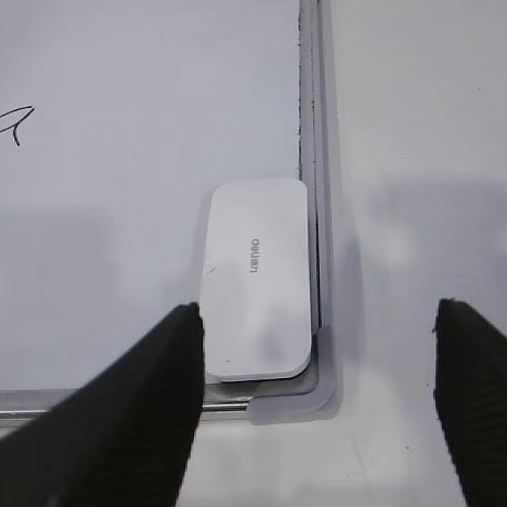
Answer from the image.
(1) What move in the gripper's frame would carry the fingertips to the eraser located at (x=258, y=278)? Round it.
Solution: Left by 3 cm / down by 8 cm / forward by 17 cm.
